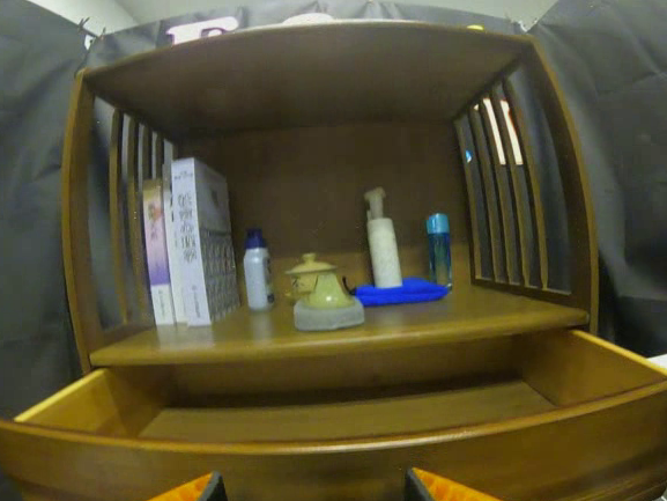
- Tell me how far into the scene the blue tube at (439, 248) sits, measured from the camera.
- 57.5 centimeters
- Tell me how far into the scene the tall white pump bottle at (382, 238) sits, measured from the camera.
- 58.5 centimeters
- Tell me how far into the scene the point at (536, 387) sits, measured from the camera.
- 38.3 centimeters
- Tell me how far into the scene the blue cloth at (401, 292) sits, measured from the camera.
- 50.9 centimeters
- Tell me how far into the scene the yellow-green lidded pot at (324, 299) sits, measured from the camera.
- 38.9 centimeters
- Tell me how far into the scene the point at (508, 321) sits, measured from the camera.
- 33.4 centimeters
